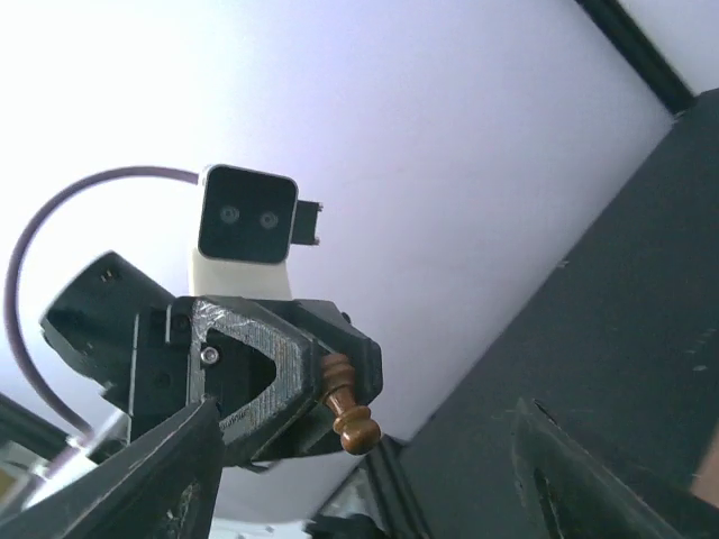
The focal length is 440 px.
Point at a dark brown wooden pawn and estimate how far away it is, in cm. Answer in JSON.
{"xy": [357, 431], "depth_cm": 11.7}
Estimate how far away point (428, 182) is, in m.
0.685
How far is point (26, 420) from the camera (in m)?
0.645
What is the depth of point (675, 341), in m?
0.418
